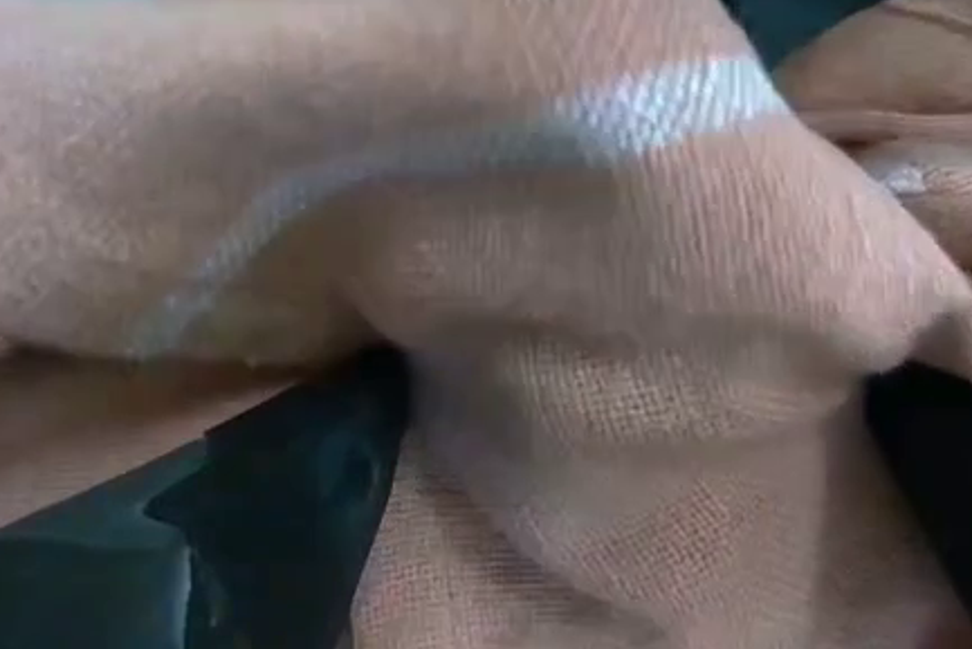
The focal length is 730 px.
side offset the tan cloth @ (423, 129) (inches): 1.0 left
